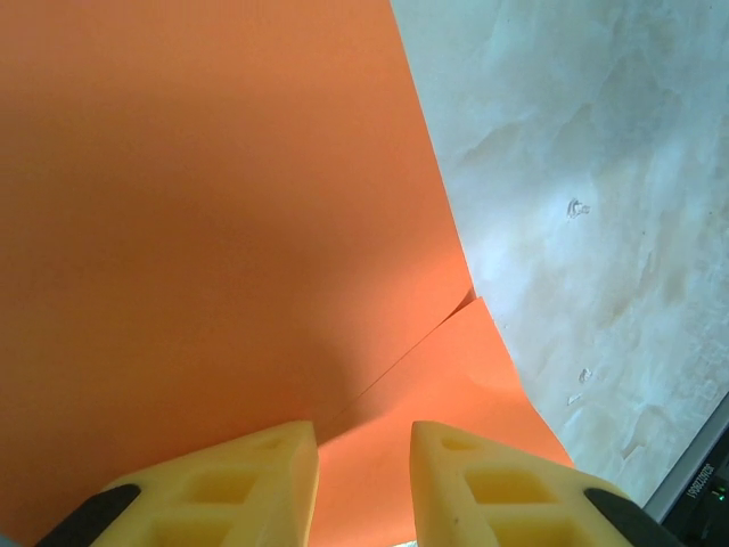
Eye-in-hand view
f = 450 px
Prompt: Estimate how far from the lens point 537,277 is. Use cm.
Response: Somewhere near 13.5 cm.

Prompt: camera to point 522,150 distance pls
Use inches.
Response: It's roughly 4.6 in from the lens.

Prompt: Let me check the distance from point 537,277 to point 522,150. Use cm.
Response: About 4.0 cm apart.

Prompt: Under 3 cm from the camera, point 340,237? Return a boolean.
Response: false

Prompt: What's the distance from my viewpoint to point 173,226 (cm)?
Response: Roughly 6.6 cm from the viewpoint.

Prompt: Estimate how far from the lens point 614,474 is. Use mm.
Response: About 225 mm from the camera.

